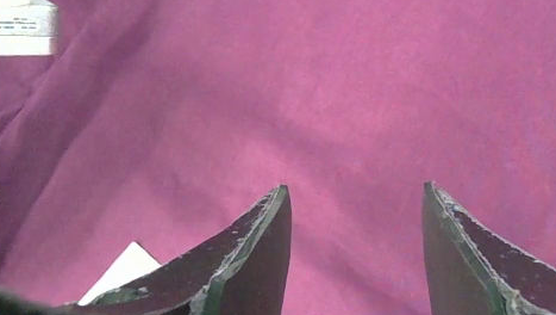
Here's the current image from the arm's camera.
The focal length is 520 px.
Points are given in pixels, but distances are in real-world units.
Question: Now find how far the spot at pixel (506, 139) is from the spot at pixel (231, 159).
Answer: 15.5 centimeters

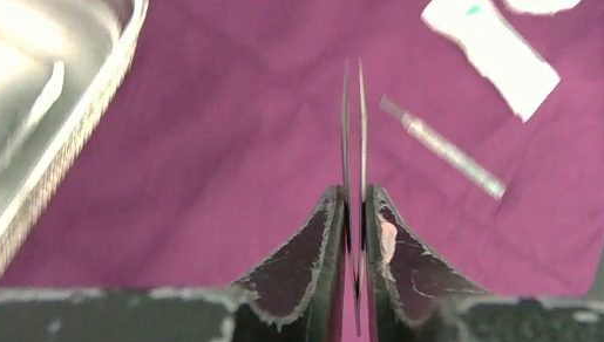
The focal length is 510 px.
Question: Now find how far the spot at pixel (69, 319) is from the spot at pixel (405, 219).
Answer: 35.3 centimeters

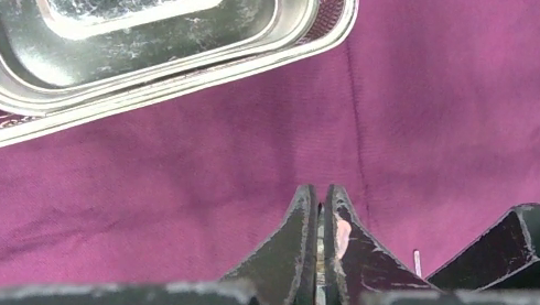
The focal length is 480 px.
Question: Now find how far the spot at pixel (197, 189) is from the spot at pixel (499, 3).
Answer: 24.9 centimeters

